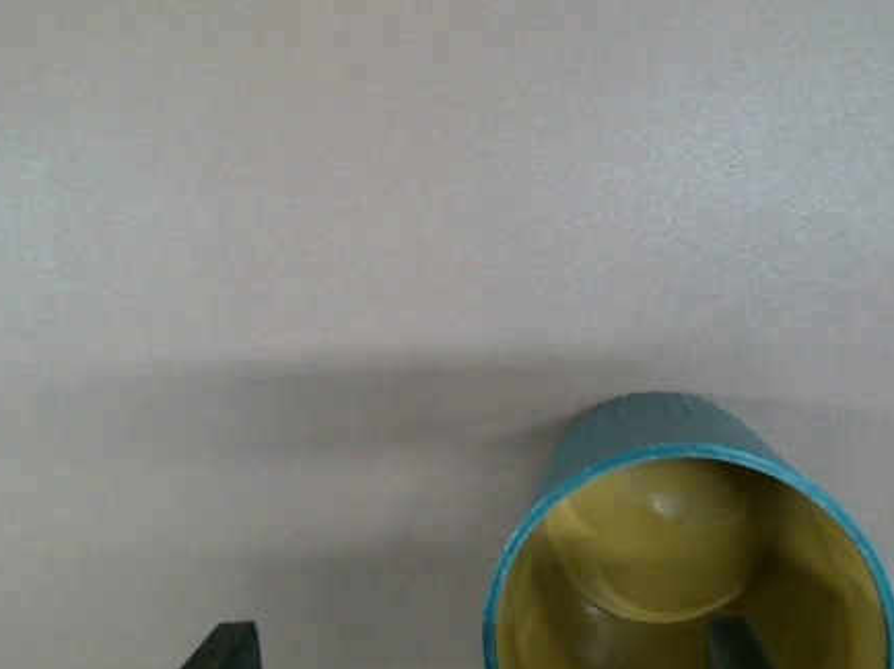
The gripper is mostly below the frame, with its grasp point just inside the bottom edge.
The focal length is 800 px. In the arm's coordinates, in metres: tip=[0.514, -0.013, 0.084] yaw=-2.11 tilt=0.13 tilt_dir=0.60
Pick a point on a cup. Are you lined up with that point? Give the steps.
Cup: at (666, 523)
Where the gripper would land: (483, 637)
Offset right in the picture ≈ 0.043 m
Offset up in the picture ≈ -0.001 m
Picture right, in the arm's axes = (cos(yaw), sin(yaw)) = (cos(-2.11), sin(-2.11)) = (-0.513, -0.858)
Picture up, in the arm's axes = (-sin(yaw), cos(yaw)) = (0.858, -0.513)
Move = offset right × picture right + offset up × picture up = 0.043 × (-0.513, -0.858) + (-0.001) × (0.858, -0.513) = (-0.023, -0.036) m
New position = tip + move = (0.514, -0.013) + (-0.023, -0.036) = (0.491, -0.049) m
Length of the move = √((-0.023)² + (-0.036)²) = 0.043 m
Lined up (within 0.02 m)? 0.043 ≥ 0.02, so no
